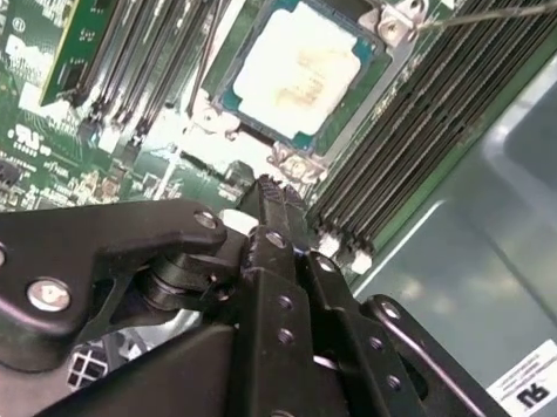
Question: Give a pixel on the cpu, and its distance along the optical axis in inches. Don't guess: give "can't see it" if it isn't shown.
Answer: (301, 65), 7.5 in

